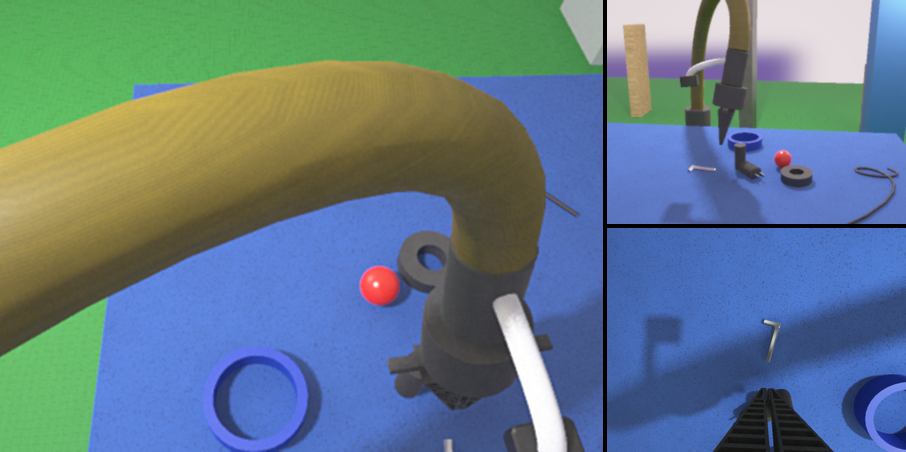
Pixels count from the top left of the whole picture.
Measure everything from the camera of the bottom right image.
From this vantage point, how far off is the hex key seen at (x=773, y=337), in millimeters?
About 182 mm.

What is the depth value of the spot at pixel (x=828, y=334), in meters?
I'd say 0.177 m.

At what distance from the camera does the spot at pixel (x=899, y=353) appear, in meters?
About 0.167 m.

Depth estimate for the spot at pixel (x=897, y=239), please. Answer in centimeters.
Looks like 15.5 cm.

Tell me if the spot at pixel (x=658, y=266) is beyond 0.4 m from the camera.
no

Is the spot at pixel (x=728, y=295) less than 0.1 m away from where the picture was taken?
no

